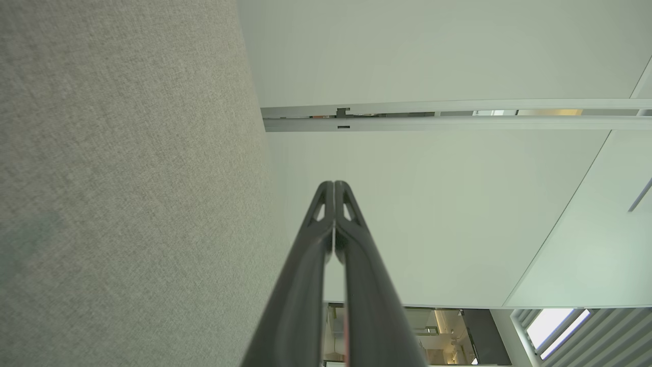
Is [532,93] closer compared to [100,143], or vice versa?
[100,143]

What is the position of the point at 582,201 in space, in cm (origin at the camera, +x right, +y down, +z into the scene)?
(83.1, 8.9, 76.8)

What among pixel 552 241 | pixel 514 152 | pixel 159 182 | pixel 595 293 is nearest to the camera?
pixel 159 182

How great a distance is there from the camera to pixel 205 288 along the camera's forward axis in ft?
0.75

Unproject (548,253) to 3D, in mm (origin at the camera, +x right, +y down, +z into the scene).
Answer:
(830, 297, 897)

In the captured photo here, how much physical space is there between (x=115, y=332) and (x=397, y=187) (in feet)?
2.46

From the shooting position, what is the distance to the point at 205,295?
0.748ft

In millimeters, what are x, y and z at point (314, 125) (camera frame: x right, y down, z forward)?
(-35, -142, 714)

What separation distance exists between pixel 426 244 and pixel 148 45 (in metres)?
0.95

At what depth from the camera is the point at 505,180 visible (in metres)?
0.75

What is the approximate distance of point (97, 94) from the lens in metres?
0.14

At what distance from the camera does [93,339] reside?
13.2 cm

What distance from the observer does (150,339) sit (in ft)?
0.56

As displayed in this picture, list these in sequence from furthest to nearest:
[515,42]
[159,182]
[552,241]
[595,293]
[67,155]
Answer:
1. [595,293]
2. [552,241]
3. [515,42]
4. [159,182]
5. [67,155]

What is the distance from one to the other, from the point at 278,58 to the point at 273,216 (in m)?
0.41

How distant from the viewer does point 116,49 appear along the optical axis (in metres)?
0.14

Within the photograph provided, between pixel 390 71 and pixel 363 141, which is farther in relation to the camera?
pixel 363 141

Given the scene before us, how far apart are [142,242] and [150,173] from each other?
48 millimetres

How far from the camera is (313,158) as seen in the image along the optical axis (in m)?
0.77

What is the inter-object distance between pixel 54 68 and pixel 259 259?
296 millimetres

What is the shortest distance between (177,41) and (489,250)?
1.09m

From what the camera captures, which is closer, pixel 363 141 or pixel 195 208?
pixel 195 208

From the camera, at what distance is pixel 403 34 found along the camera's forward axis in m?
0.57
